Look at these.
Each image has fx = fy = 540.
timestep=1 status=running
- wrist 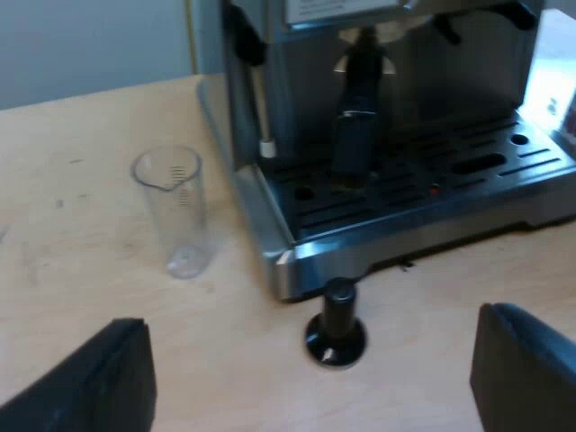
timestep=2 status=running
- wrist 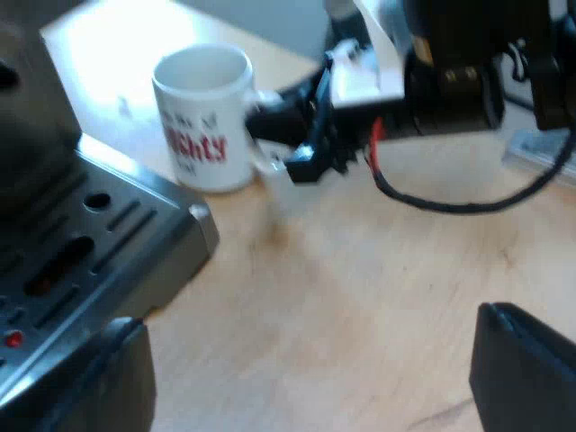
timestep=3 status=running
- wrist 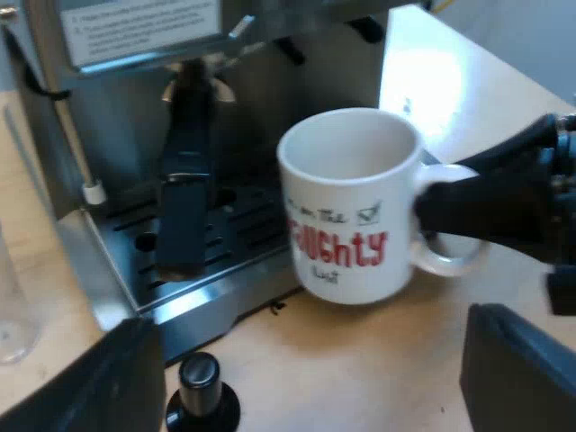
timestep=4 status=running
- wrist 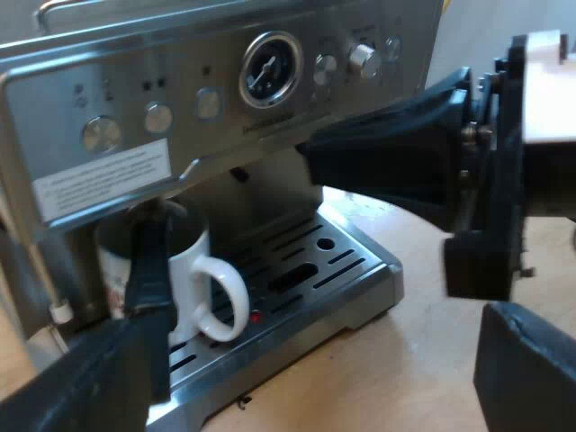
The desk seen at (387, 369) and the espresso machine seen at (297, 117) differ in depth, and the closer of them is the espresso machine.
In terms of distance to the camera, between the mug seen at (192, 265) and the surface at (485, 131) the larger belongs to the mug seen at (192, 265).
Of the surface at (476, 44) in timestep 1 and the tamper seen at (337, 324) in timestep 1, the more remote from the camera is the surface at (476, 44) in timestep 1.
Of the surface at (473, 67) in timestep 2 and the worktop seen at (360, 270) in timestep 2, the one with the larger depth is the worktop seen at (360, 270) in timestep 2.
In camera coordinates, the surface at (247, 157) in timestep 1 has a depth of fifty centimetres.
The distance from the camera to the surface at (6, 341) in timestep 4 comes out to forty-nine centimetres.
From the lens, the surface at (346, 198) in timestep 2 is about fifty-one centimetres away.
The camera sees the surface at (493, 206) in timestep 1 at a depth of forty-eight centimetres.
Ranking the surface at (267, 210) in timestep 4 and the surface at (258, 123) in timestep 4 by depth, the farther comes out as the surface at (267, 210) in timestep 4.
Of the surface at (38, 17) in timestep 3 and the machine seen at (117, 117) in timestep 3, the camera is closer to the surface at (38, 17) in timestep 3.
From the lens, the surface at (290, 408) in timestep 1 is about forty centimetres away.
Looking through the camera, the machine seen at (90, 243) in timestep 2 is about thirty-eight centimetres away.
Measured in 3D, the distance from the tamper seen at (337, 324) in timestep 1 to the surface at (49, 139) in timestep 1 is forty-three centimetres.
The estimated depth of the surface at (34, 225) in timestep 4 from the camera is twenty-seven centimetres.
